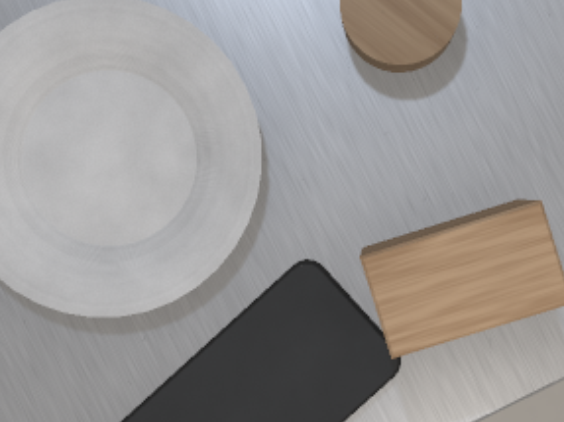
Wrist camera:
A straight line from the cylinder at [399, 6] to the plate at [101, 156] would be 16.2cm long.
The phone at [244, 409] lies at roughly 42.1cm from the camera.
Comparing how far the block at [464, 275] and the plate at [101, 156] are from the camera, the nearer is the block.
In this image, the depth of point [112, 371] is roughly 43.7cm.
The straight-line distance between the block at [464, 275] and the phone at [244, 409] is 13.7cm.
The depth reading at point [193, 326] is 43.2cm.
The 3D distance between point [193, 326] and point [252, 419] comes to 5.4cm.
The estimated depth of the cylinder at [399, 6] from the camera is 39.3cm.
